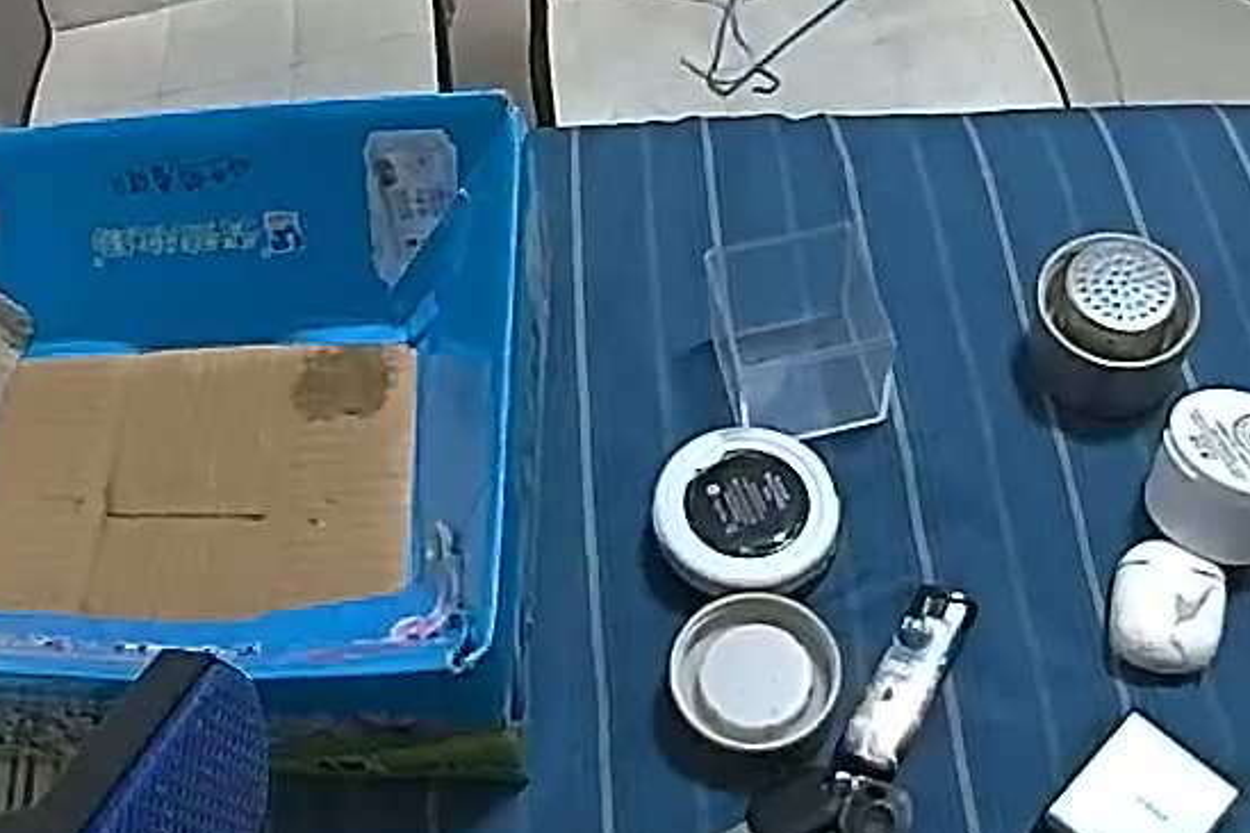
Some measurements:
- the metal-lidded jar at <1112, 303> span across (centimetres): 7
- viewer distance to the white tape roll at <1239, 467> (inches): 21
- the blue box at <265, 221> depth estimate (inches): 22
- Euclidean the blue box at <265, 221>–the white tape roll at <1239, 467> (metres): 0.42
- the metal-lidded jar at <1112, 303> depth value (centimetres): 57
